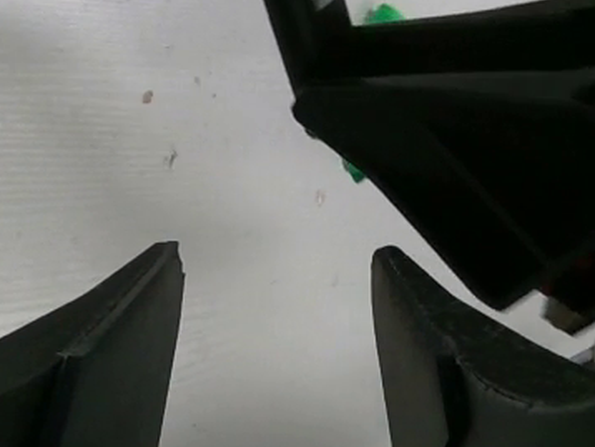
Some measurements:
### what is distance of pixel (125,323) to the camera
About 0.103 m from the camera.

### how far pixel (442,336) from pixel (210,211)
Estimated: 0.202 m.

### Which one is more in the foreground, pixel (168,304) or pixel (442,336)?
Looks like pixel (442,336).

